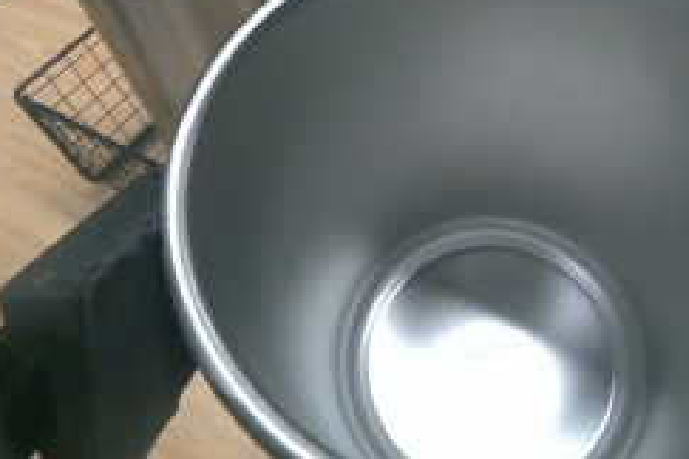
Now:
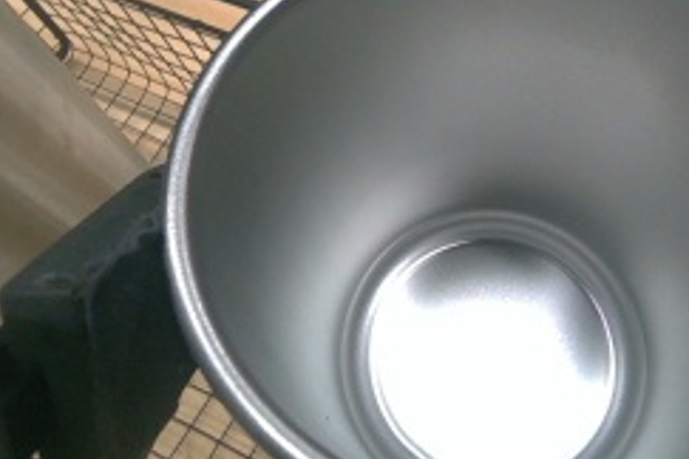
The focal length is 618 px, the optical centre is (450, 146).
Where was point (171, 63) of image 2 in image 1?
hidden
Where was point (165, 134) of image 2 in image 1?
hidden
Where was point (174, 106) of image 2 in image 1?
hidden
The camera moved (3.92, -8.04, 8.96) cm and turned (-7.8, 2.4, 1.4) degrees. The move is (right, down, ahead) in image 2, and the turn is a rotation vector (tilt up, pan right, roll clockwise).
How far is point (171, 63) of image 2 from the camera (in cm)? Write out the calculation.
Match in image 1: hidden, so can't triangulate
Estimated depth ≈ 31.6 cm
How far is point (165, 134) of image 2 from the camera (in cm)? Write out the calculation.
Match in image 1: hidden, so can't triangulate
Estimated depth ≈ 29.9 cm
